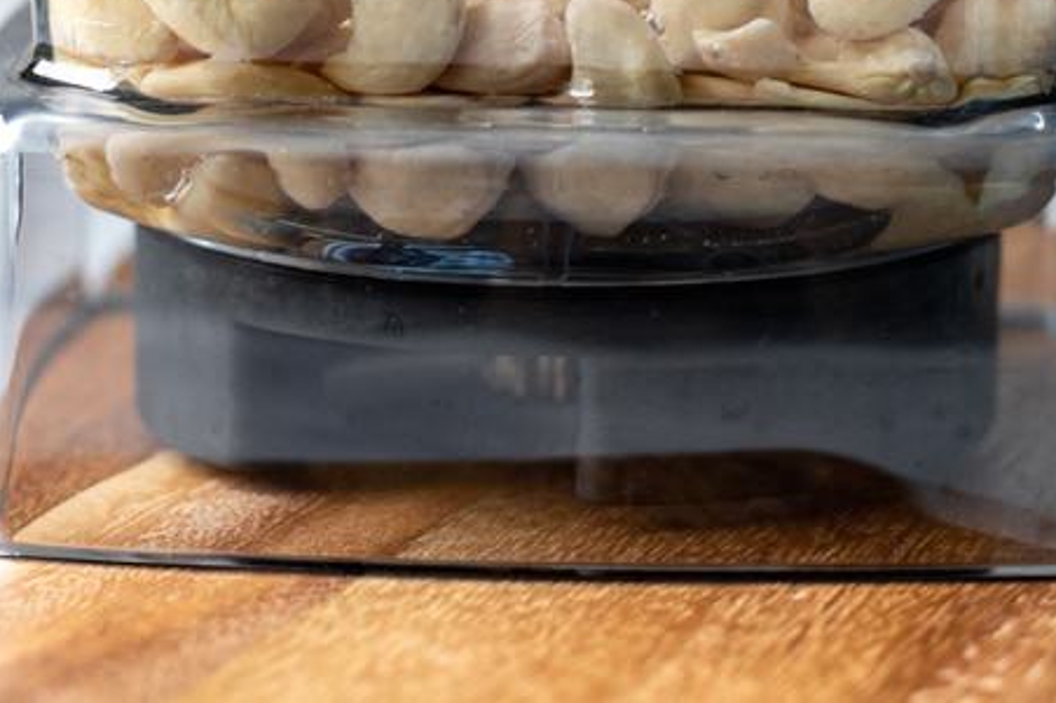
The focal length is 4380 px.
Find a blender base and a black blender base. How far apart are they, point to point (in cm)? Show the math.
Blender base: pixel (563, 376), depth: about 47.4 cm
Black blender base: pixel (570, 371), depth: about 47.3 cm
Difference in the image plane: about 0.1 cm
Depth difference = 47.4 - 47.3 = 0.1 cm
Straight-line distance = sqrt(difference in the image plane^2 + depth difference^2) = sqrt(0.1^2 + 0.1^2) = 0.1 cm
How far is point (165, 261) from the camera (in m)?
0.490
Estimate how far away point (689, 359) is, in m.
0.471
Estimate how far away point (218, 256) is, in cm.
48.5
